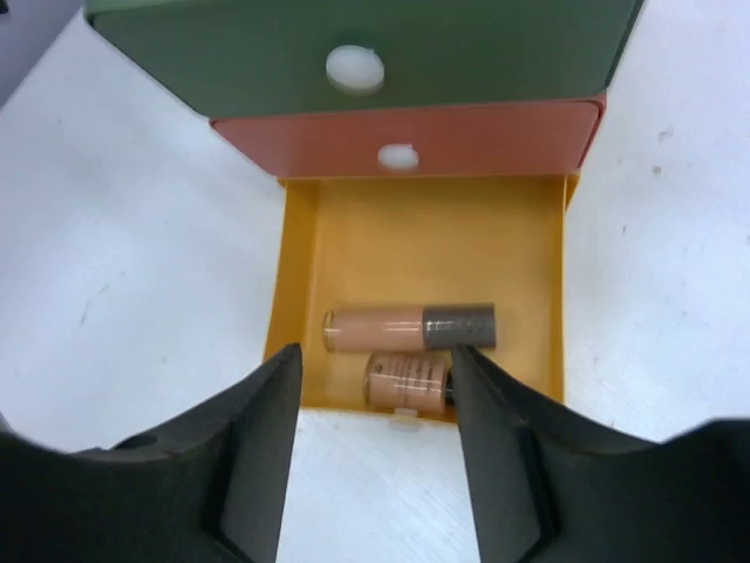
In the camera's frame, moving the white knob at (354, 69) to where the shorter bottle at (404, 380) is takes 0.024 meters right, 0.135 meters down and 0.132 meters forward.
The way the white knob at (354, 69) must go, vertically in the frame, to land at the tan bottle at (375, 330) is down.
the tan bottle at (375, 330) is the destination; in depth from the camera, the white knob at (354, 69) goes farther
